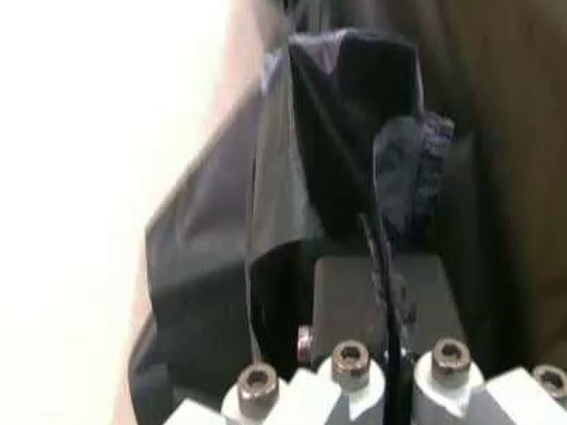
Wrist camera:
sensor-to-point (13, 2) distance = 23.3 cm
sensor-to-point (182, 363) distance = 26.2 cm
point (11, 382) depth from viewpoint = 25.5 cm
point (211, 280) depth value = 25.7 cm
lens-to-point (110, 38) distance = 25.0 cm
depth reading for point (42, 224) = 25.1 cm
